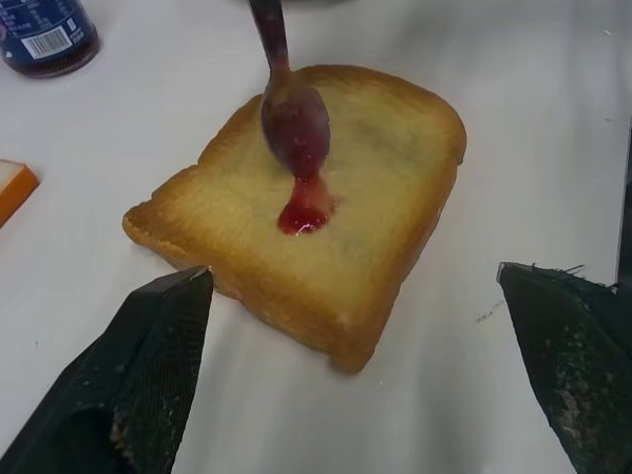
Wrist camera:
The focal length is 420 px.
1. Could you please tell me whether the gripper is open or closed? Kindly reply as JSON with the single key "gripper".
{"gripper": "open"}
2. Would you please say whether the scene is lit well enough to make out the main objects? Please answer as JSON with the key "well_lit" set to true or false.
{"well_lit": true}
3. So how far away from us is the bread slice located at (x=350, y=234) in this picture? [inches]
The camera is separated from the bread slice located at (x=350, y=234) by 6.4 inches.
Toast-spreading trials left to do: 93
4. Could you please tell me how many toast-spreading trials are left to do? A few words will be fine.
93 trials left
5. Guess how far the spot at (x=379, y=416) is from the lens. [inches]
The spot at (x=379, y=416) is at a depth of 5.6 inches.
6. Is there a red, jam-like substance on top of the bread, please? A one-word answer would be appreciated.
Yes
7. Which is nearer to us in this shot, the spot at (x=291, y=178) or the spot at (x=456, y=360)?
Of the spot at (x=291, y=178) and the spot at (x=456, y=360), the shallower in depth is the spot at (x=456, y=360).
